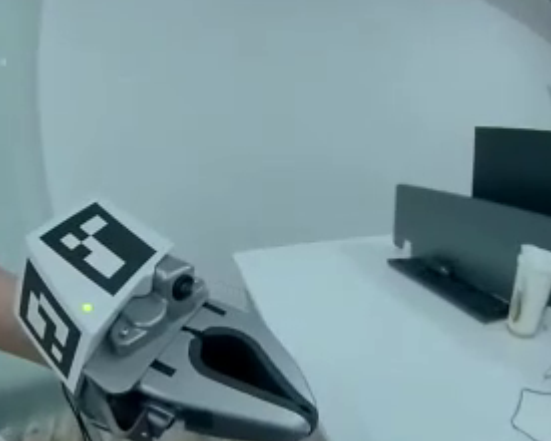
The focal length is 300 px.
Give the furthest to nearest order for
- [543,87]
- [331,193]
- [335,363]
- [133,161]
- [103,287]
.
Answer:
[543,87], [331,193], [133,161], [335,363], [103,287]

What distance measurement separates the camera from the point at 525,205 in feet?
2.130

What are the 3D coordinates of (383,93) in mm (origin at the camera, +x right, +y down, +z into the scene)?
(610, -811, 1813)

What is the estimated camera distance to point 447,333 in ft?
1.712

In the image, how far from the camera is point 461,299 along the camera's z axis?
623mm

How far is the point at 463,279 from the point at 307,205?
1.164 meters

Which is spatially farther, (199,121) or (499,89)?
(499,89)

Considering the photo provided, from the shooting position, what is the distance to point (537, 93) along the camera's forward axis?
6.825 feet

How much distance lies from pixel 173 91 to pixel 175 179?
1.433ft

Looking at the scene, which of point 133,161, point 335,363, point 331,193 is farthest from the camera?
point 331,193

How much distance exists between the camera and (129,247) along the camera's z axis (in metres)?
0.191

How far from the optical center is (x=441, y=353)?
1.515 ft

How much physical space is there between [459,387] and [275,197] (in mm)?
1490

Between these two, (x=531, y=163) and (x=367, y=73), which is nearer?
(x=531, y=163)

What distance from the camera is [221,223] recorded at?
1740mm

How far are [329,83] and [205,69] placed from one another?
658 mm

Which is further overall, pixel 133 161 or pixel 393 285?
pixel 133 161

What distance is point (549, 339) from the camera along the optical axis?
1.408 feet

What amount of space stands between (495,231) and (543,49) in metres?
2.820

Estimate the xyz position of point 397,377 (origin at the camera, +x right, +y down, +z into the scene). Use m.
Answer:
(0.190, 0.255, 0.422)

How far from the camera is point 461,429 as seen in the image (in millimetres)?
288

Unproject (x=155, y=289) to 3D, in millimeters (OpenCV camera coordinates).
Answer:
(-74, 38, 187)

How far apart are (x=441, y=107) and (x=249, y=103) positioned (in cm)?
126.1
